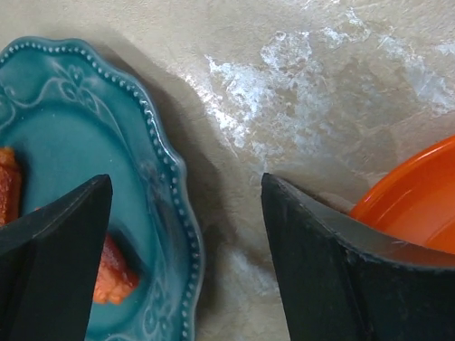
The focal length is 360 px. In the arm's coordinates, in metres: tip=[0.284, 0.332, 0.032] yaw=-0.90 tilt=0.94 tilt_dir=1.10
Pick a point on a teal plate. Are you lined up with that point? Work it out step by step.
Teal plate: pixel (77, 119)
Where the gripper would land if lowered straight down: (188, 181)
Error right in the image ≈ -0.073 m
Error up in the image ≈ 0.026 m
Image right, in the arm's axes = (cos(yaw), sin(yaw)) = (cos(-0.90), sin(-0.90)) = (0.622, -0.783)
Image up, in the arm's axes = (-sin(yaw), cos(yaw)) = (0.783, 0.622)
Move = error right × image right + error up × image up = -0.073 × (0.622, -0.783) + 0.026 × (0.783, 0.622) = (-0.025, 0.073) m
Goal = tip + move = (0.284, 0.332) + (-0.025, 0.073) = (0.259, 0.405) m
Length of the move = √((-0.025)² + 0.073²) = 0.077 m
Lined up (within 0.02 m)? 0.077 ≥ 0.02, so no
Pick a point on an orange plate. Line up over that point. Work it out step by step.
Orange plate: pixel (419, 205)
Where the gripper would land if lowered straight down: (188, 181)
Error right in the image ≈ 0.084 m
Error up in the image ≈ -0.002 m
Image right, in the arm's axes = (cos(yaw), sin(yaw)) = (cos(-0.90), sin(-0.90)) = (0.622, -0.783)
Image up, in the arm's axes = (-sin(yaw), cos(yaw)) = (0.783, 0.622)
Move = error right × image right + error up × image up = 0.084 × (0.622, -0.783) + (-0.002) × (0.783, 0.622) = (0.051, -0.067) m
Goal = tip + move = (0.284, 0.332) + (0.051, -0.067) = (0.335, 0.265) m
Length of the move = √(0.051² + (-0.067)²) = 0.084 m
Lined up to begin with (within 0.02 m)? 0.084 ≥ 0.02, so no
